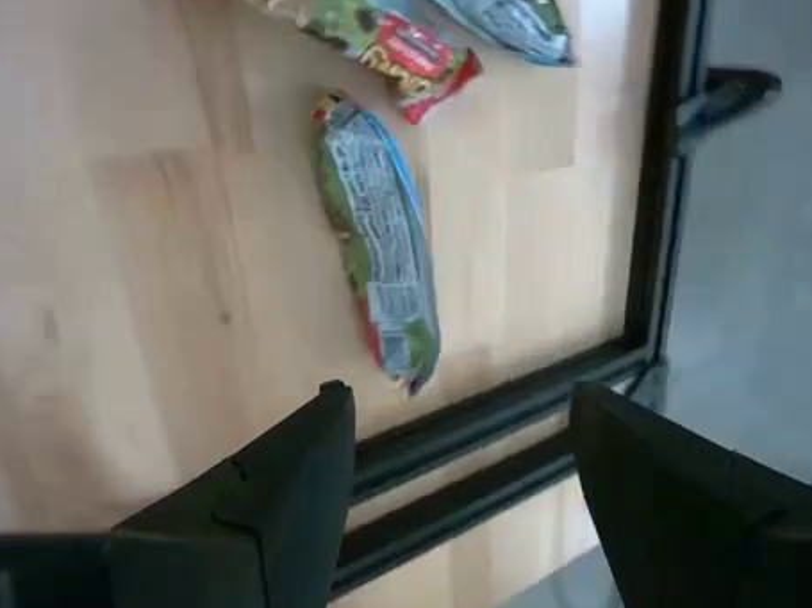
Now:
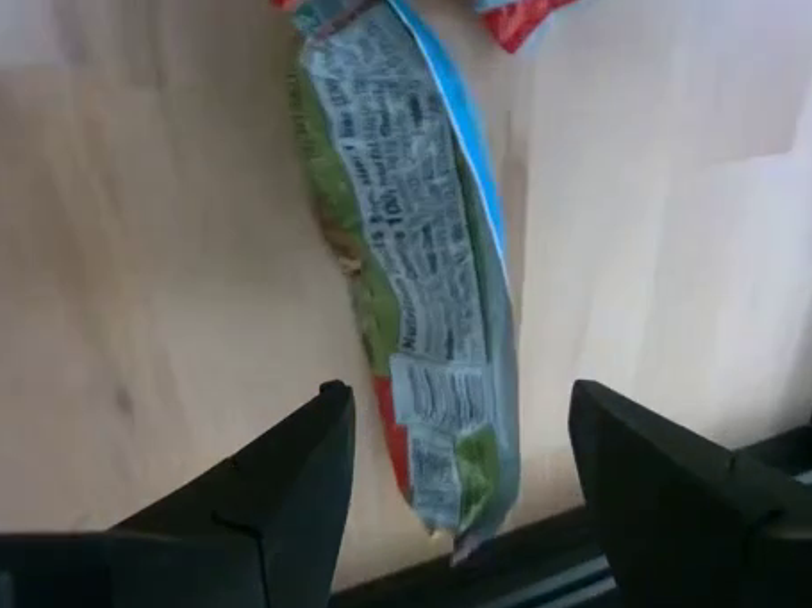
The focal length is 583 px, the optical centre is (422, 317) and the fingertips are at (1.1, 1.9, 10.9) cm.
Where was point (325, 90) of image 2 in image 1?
[335, 151]
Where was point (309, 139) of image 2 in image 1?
[327, 172]
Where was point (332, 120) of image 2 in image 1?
[338, 163]
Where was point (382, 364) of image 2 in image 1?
[362, 290]
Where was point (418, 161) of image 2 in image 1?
[378, 180]
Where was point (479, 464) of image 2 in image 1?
[418, 337]
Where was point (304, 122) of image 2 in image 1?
[322, 165]
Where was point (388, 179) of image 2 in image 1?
[364, 189]
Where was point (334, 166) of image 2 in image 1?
[338, 185]
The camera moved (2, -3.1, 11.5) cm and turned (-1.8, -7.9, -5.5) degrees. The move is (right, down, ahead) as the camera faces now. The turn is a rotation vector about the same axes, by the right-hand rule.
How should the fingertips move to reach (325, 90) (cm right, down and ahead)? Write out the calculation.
Same point in image 1: (335, 151)
Lens distortion: small
With the camera's turn undone = (335, 151) rotated by (1.8, 7.9, 5.5) degrees = (433, 129)
Disparity in x = 433 - 325 = 108 px
Pixels from centre = 433 - 422 = 11 px
Depth = (focal length * move right - pixels from centre * move ahead) / disparity = (583 * 2 - 11 * 11.5) / 108 = (1166 - 126.5) / 108 = 1039.5 / 108 = 9.6 cm
Right of the camera = (x - centre x) * depth / focal length = (325 - 422) * 9.6 / 583 = -1.6 cm
Down from the camera = (y - centre y) * depth / focal length = (90 - 317) * 9.6 / 583 = -3.7 cm
From the fingertips = (right, down, depth) - fingertips = (-1.6, -3.7, 9.6) - (1.1, 1.9, 10.9) = (-2.7, -5.6, -1.3) cm
Would closing now pinch that exact spot? no
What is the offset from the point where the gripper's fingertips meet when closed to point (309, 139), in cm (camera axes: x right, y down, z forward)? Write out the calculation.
Same point in image 1: (327, 172)
Lens distortion: small
With the camera's turn undone = (327, 172) rotated by (1.8, 7.9, 5.5) degrees = (423, 150)
Disparity in x = 423 - 309 = 114 px
Pixels from centre = 423 - 422 = 1 px
Depth = (focal length * move right - pixels from centre * move ahead) / disparity = (583 * 2 - 1 * 11.5) / 114 = (1166 - 11.5) / 114 = 1154.5 / 114 = 10.1 cm
Right of the camera = (x - centre x) * depth / focal length = (309 - 422) * 10.1 / 583 = -2.0 cm
Down from the camera = (y - centre y) * depth / focal length = (139 - 317) * 10.1 / 583 = -3.1 cm
From the fingertips = (right, down, depth) - fingertips = (-2.0, -3.1, 10.1) - (1.1, 1.9, 10.9) = (-3.1, -5.0, -0.8) cm
Would closing now pinch that exact spot? no
